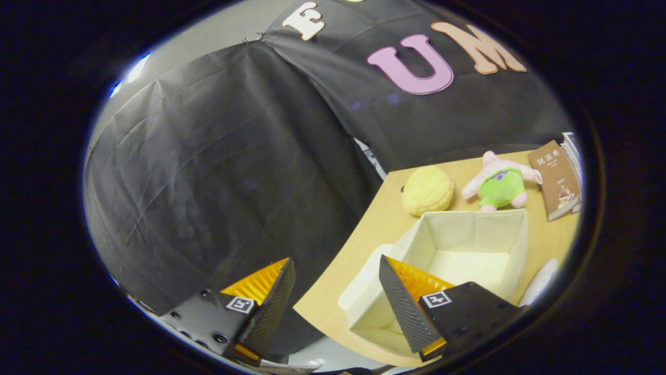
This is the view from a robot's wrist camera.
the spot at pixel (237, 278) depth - 48.2 cm
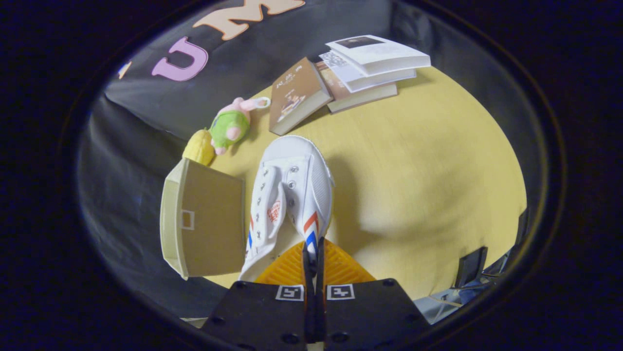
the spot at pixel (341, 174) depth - 29.1 cm
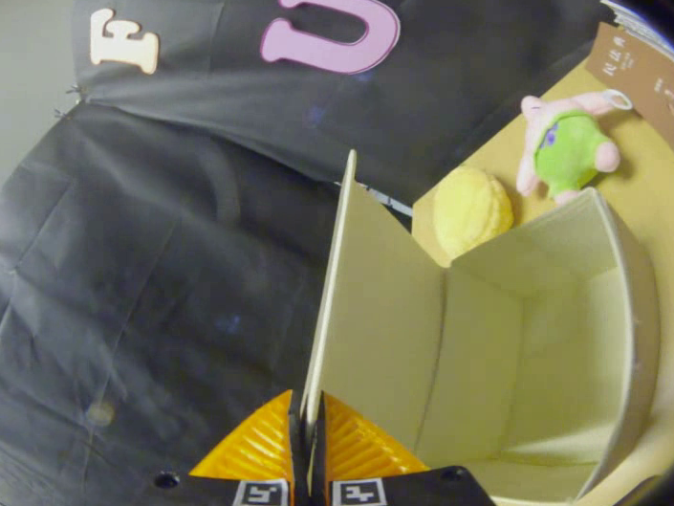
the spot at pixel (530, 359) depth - 32.9 cm
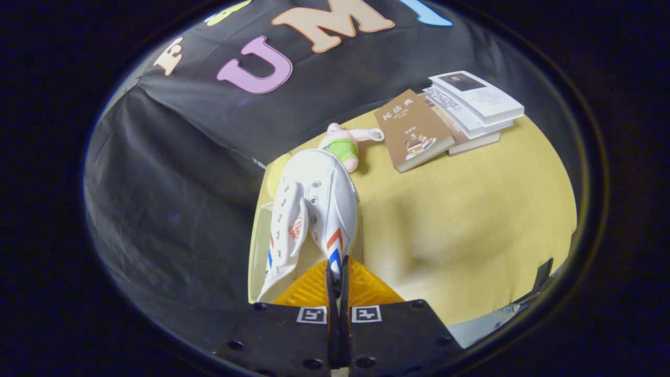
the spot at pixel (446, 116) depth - 36.1 cm
